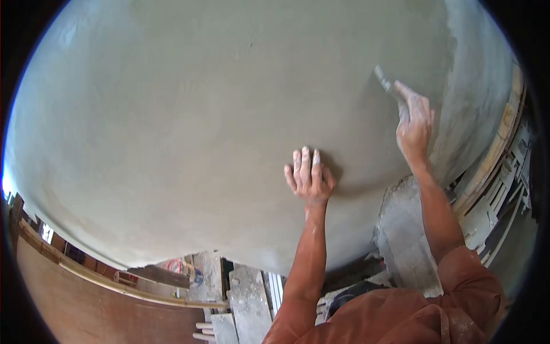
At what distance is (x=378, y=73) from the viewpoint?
233 mm

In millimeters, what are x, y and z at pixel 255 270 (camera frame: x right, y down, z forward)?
(-173, 896, 1528)

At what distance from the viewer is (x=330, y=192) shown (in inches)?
15.91

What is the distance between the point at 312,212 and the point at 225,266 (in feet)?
5.308

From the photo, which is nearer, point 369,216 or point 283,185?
point 283,185

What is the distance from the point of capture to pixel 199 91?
229 mm

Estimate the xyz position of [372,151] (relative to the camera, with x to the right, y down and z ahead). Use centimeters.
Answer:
(26.5, -6.9, 41.5)

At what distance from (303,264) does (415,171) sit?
0.315 metres

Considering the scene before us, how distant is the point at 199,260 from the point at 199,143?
6.508 feet

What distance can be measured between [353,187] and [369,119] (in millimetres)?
242

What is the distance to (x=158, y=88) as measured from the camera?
0.680 ft

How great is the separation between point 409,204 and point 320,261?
452mm

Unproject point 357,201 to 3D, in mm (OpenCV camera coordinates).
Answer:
(313, 88, 600)

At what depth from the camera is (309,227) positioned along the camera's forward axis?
41.7 cm

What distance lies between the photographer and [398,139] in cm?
27.1

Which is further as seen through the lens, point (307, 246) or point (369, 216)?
point (369, 216)

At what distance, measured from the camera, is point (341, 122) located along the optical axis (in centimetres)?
33.8

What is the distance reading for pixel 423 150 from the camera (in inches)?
9.38

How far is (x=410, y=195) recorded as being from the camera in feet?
1.734

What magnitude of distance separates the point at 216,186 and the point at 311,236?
24.9 cm
